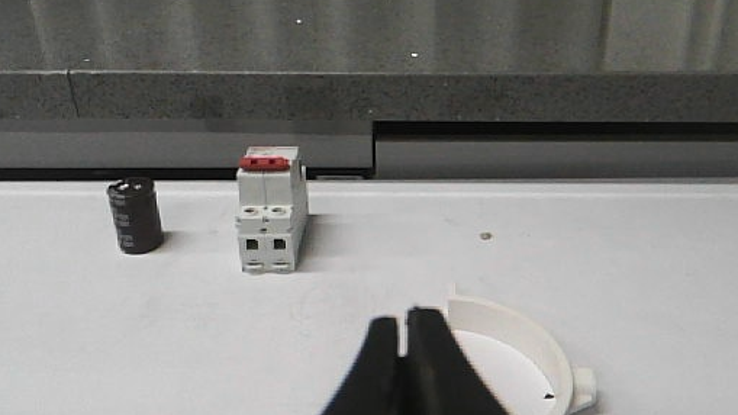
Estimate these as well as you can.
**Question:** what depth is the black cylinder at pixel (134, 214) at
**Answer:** 48.1cm.

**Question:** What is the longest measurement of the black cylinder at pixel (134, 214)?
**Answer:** 5.3cm.

